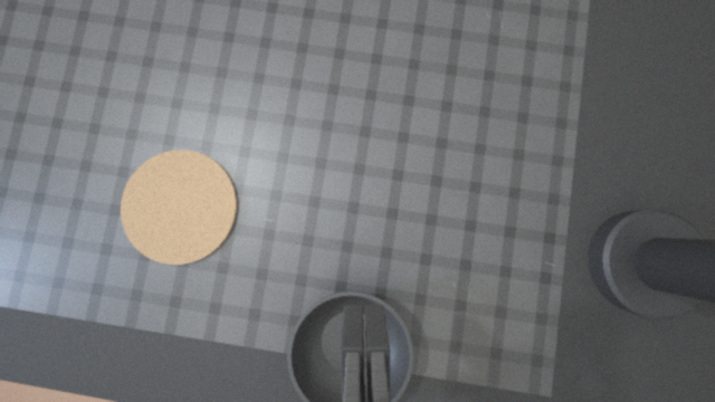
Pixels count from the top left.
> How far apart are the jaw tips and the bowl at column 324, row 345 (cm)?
16.3
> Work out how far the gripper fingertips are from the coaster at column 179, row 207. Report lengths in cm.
22.8
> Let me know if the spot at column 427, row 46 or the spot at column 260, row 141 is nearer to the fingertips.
spot at column 260, row 141
